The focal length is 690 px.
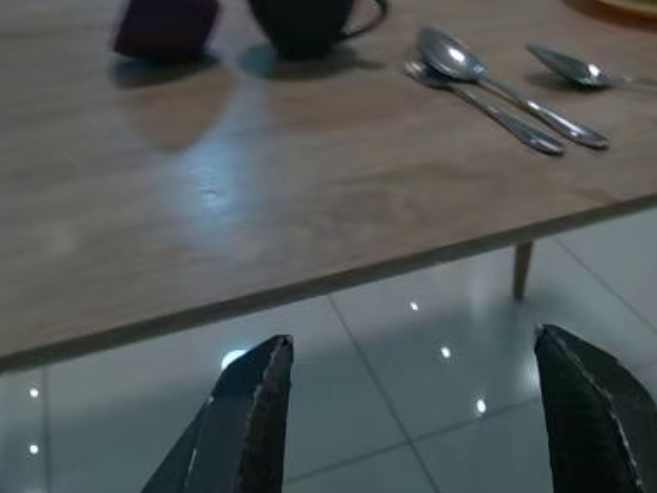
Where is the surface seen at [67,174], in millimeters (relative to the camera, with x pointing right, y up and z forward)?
(-142, 39, 386)

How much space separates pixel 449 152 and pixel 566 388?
31.4 cm

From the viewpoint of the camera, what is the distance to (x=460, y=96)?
0.456m

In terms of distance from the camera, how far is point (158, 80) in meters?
0.496

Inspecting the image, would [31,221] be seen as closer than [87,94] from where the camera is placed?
Yes

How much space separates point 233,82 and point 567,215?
0.258 meters

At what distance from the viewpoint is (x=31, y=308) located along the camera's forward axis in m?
0.293

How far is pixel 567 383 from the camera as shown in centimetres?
9.2

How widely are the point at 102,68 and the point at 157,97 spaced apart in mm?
76

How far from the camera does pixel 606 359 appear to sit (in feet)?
0.313

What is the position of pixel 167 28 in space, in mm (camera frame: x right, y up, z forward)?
(-113, 154, 500)

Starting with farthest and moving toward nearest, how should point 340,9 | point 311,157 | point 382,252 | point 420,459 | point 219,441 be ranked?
1. point 420,459
2. point 340,9
3. point 311,157
4. point 382,252
5. point 219,441

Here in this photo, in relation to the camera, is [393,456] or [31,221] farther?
[393,456]

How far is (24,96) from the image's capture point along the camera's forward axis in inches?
18.87

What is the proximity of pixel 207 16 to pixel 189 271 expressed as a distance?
10.84 inches

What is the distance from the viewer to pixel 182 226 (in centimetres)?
34.0

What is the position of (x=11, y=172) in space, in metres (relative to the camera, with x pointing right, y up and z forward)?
(-0.174, 0.040, 0.390)

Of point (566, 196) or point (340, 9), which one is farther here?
point (340, 9)

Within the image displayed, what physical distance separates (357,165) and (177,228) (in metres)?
0.108

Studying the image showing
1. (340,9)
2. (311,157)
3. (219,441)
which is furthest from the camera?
(340,9)

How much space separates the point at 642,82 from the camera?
459 millimetres

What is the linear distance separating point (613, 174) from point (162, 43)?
32.2cm

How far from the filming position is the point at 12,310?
11.52 inches
